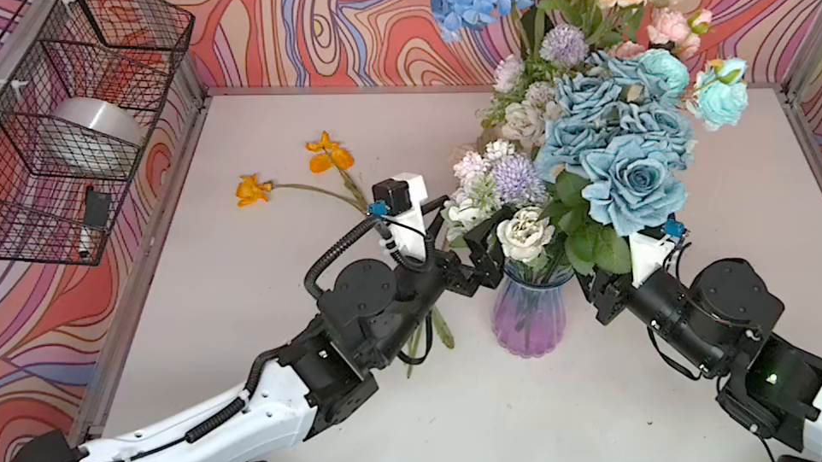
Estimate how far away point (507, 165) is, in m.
0.708
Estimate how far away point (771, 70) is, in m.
1.284
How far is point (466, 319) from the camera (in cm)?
92.0
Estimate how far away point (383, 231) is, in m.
0.616
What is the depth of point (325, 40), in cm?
119.2
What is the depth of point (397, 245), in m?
0.639
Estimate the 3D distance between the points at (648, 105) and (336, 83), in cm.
78.5
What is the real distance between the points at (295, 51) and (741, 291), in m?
0.932
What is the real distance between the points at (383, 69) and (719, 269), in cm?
83.7
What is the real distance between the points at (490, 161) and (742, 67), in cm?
29.0
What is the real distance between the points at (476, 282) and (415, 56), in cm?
65.6
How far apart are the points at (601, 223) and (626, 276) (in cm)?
9.3
